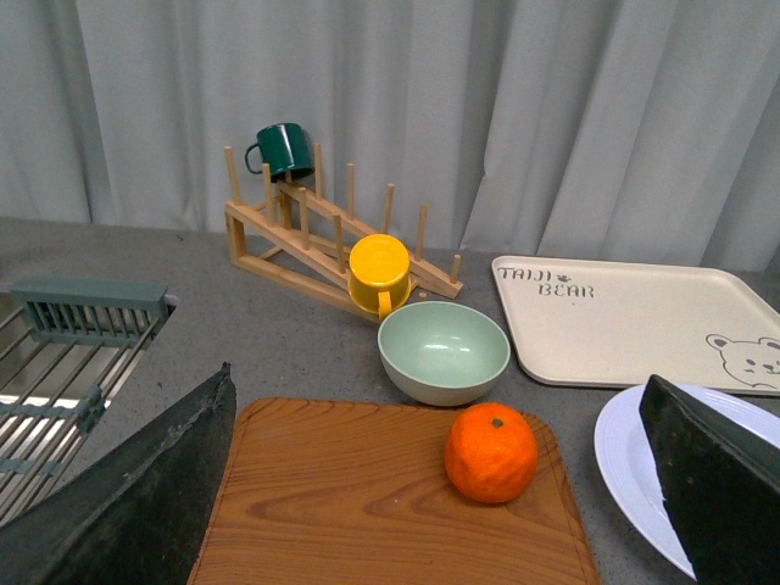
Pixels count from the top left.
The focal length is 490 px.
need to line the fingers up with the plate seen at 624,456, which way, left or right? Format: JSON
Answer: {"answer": "right"}
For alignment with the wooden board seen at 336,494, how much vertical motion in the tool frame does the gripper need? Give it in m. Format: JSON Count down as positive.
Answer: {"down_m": 0.274}
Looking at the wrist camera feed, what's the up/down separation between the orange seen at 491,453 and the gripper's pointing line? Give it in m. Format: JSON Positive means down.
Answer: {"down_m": 0.217}
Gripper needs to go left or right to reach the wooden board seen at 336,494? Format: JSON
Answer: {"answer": "left"}
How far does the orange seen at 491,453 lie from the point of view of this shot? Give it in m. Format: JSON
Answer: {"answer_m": 0.367}
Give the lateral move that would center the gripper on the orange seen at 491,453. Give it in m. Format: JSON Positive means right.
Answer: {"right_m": 0.067}
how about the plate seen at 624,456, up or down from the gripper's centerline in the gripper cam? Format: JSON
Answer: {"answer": "down"}
